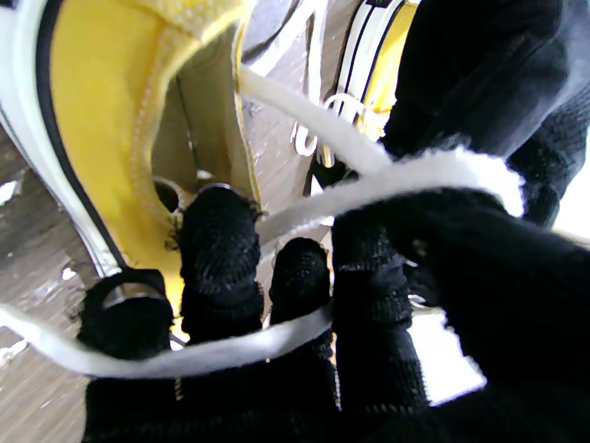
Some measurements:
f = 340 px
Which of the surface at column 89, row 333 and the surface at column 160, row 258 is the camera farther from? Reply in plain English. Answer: The more distant is the surface at column 160, row 258.
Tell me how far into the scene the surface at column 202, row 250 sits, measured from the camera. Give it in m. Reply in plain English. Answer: That's 0.077 m.
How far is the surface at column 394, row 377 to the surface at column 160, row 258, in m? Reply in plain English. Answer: Looks like 0.083 m.
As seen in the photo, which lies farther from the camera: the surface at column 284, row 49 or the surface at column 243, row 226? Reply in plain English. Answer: The surface at column 284, row 49 is further.
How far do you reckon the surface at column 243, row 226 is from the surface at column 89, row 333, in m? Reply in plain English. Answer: I'd say 0.046 m.
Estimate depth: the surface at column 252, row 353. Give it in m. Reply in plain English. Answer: 0.086 m, roughly.
